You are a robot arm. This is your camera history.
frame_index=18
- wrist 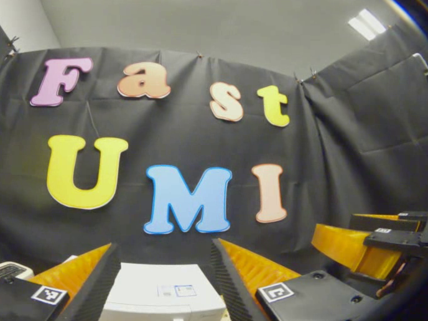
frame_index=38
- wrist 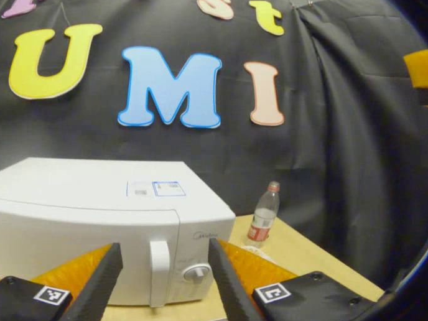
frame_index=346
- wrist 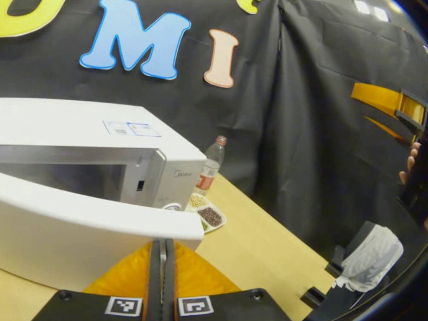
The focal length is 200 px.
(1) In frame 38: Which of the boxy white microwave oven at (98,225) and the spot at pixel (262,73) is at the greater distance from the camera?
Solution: spot at pixel (262,73)
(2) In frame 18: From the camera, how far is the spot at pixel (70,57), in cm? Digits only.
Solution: 70.9
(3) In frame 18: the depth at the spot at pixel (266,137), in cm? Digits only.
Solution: 100.1
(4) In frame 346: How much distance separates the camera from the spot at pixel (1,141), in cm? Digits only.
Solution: 12.7
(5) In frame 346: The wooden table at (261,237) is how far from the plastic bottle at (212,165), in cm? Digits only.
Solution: 30.8
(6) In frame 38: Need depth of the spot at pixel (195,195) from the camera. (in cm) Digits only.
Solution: 29.7
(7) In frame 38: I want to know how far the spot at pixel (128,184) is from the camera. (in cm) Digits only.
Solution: 30.2
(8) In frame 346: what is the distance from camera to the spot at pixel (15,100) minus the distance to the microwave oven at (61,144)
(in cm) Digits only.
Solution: 5.6
